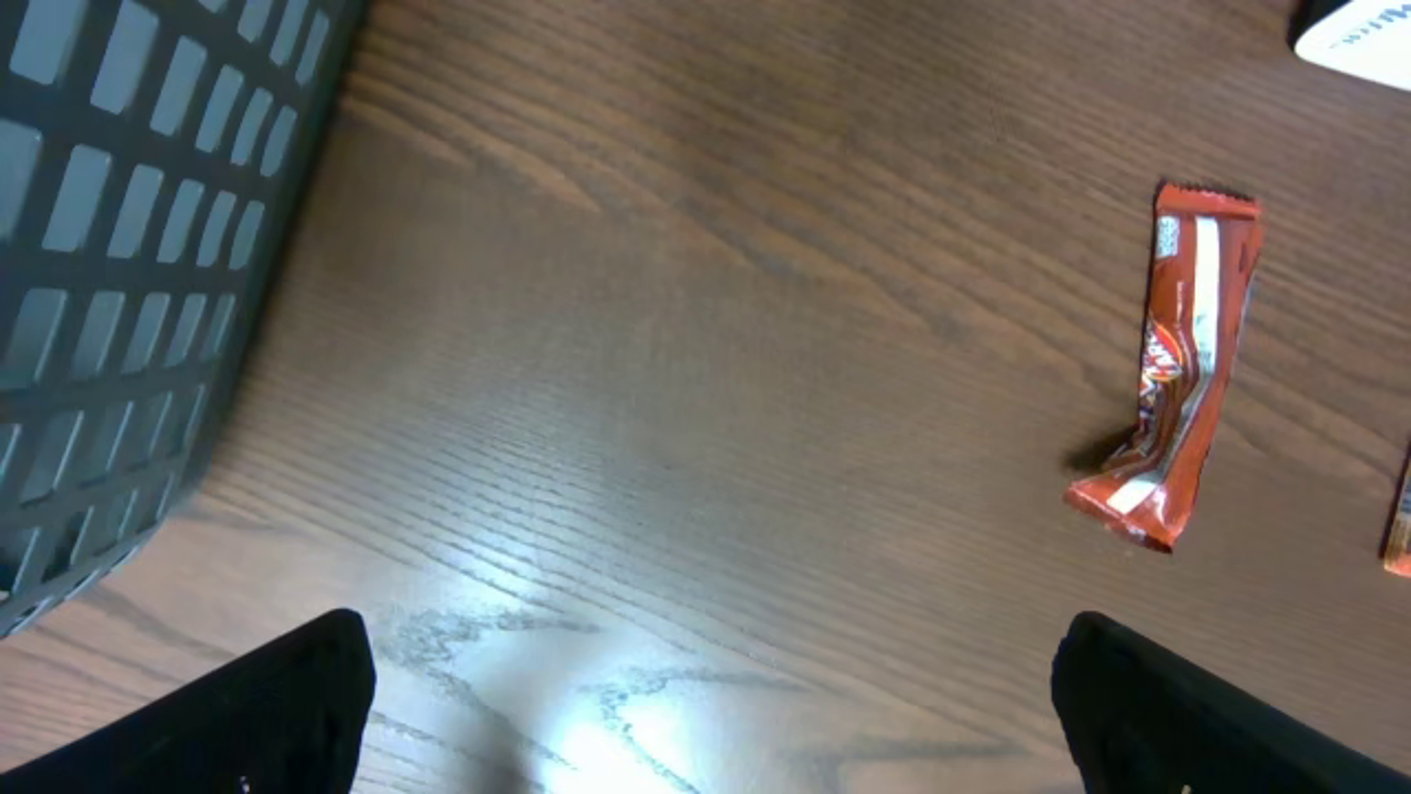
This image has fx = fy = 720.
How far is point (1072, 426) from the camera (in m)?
0.35
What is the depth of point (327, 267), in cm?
31.7
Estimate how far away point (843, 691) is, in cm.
35.2
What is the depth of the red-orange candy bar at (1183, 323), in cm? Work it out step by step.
Actual size ~ 17.0 cm
Opposite edges: (1119, 532), (1223, 195)
Size in the image = sqrt((1223 - 1119)**2 + (532 - 195)**2) = 353 px
Distance = focal length * actual size / size in the image = 720 * 17.0 / 353 = 34.7 cm
